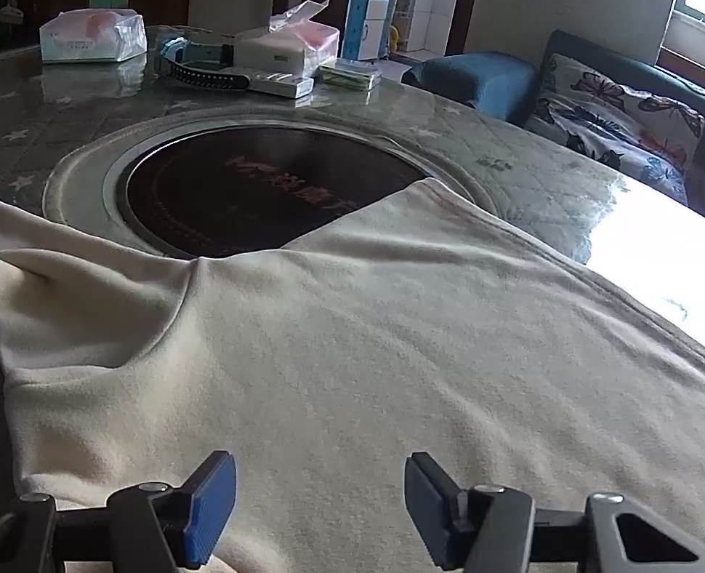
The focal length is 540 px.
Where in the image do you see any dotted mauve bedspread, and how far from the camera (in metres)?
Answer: dotted mauve bedspread not visible
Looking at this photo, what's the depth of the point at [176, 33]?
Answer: about 0.777 m
